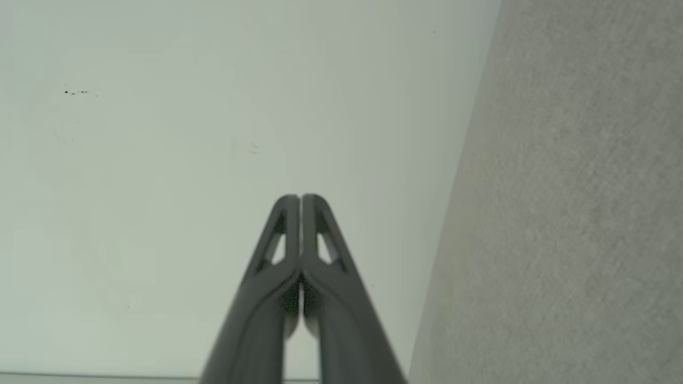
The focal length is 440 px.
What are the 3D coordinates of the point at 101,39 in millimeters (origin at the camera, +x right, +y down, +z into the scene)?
(-239, -153, 405)

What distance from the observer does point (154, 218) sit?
52.3cm

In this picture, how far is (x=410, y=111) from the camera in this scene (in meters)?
0.508

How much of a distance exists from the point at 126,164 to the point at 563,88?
1.447 feet

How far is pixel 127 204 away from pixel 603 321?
487mm

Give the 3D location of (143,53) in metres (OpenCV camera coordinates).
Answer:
(-0.201, -0.142, 0.418)

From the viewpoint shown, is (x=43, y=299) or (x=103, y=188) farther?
(x=43, y=299)

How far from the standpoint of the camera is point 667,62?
17.0cm

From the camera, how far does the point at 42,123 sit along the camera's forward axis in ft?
1.465

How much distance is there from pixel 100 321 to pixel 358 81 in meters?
0.496

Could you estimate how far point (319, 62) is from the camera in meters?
0.446

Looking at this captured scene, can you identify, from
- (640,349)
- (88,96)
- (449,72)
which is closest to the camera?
(640,349)

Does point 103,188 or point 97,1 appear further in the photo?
point 103,188

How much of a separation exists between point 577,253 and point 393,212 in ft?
1.262

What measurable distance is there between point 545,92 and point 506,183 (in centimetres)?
6.6

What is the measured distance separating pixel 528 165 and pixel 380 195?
0.328 metres

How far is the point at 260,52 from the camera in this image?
0.430 m

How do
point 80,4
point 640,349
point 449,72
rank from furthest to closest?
point 449,72 → point 80,4 → point 640,349

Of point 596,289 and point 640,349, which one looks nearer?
point 640,349

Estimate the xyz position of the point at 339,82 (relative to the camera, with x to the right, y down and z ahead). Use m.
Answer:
(-0.003, -0.117, 0.463)

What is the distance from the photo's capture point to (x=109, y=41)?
1.336 feet

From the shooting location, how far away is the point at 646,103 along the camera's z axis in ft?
0.587

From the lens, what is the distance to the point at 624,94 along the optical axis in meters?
0.189
